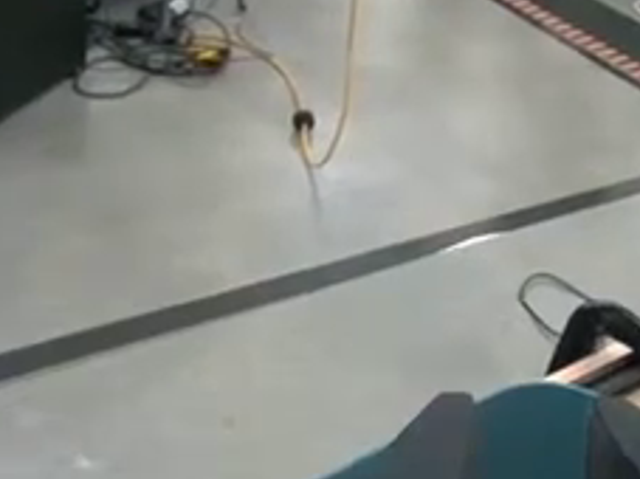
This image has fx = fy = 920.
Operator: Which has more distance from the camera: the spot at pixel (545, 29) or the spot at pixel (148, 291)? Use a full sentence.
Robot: Ranking the spot at pixel (148, 291) and the spot at pixel (545, 29) by depth, the farther comes out as the spot at pixel (545, 29).
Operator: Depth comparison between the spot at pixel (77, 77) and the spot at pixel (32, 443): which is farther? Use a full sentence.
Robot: Given the spot at pixel (77, 77) and the spot at pixel (32, 443), the farther one from the lens is the spot at pixel (77, 77).
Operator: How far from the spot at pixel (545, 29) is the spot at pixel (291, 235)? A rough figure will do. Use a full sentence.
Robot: Going straight from the spot at pixel (291, 235) to the spot at pixel (545, 29) covers 2.0 m.
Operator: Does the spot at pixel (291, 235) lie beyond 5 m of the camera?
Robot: no
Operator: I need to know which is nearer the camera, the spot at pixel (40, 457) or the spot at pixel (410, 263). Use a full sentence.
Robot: Checking the spot at pixel (40, 457) against the spot at pixel (410, 263), the one with less depth is the spot at pixel (40, 457).
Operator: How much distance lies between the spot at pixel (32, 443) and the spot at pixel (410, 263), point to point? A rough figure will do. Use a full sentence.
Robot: Measured in 3D, the distance from the spot at pixel (32, 443) to the spot at pixel (410, 263) is 1.0 m.
